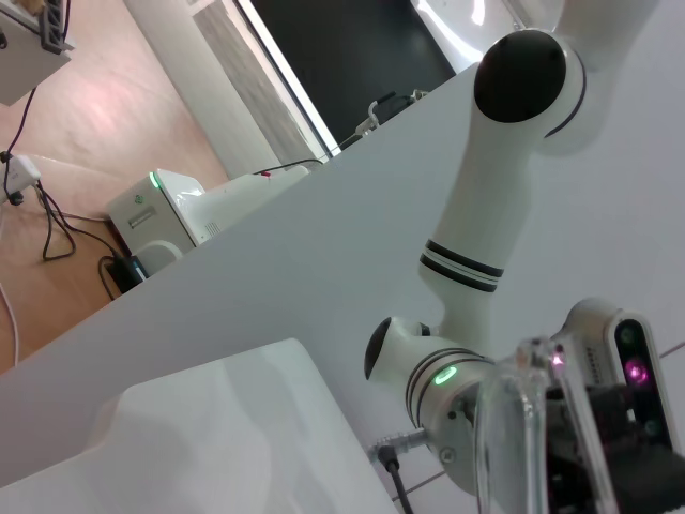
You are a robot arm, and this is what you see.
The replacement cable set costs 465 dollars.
Report the depth value at the spot at (233, 171).
Answer: 387 cm
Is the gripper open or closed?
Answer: It's hard to tell from this view whether the gripper is open or closed.
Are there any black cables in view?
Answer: Yes, there are.
Guess how far the white box at pixel (162, 209) is from the lens.
Answer: 206 cm
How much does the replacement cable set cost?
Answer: 465 dollars
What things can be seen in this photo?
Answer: Robot arm, camera, white casings, cables, floor
Is the distance from the camera to the spot at (219, 123) smaller than the distance from the camera to the spot at (355, 403)? (yes/no)
Answer: no
